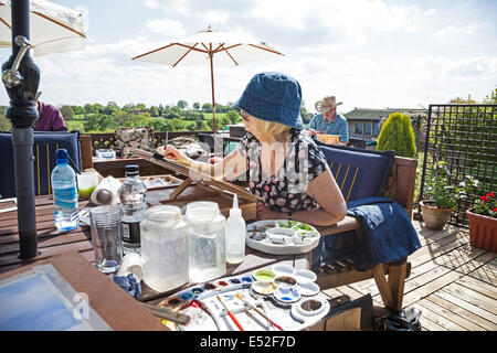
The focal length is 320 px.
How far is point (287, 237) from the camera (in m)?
1.20
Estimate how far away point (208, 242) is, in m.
0.92
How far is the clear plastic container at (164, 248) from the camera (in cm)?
85.5
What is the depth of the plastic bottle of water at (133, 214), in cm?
125.8
